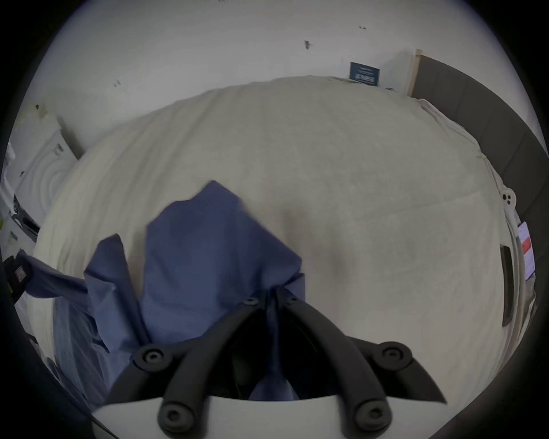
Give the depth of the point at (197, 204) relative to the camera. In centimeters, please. The range from the camera to the point at (197, 204) is 15.3 centimeters.
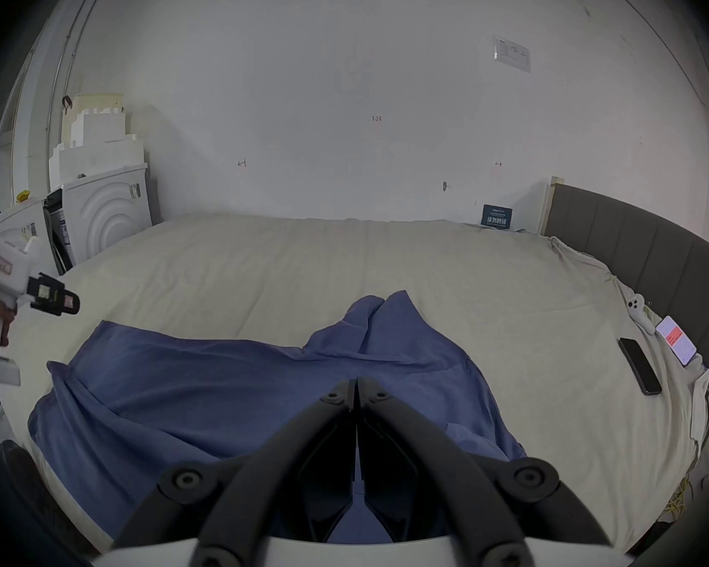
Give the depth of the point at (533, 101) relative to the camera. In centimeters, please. The range from the camera to the point at (533, 101) is 74.3 centimeters.
